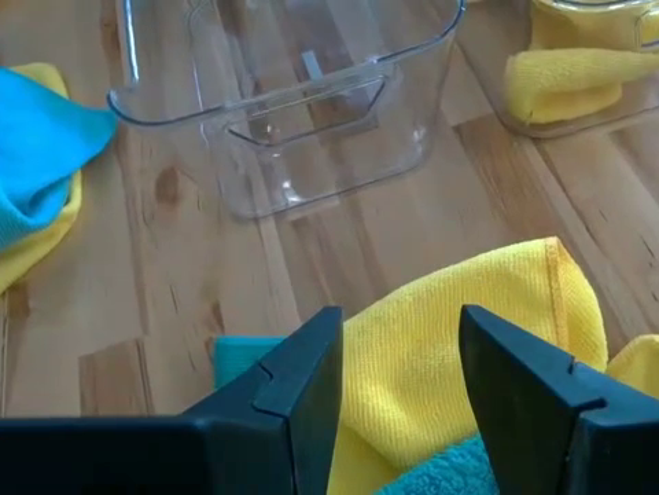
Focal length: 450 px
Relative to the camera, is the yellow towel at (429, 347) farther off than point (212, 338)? No
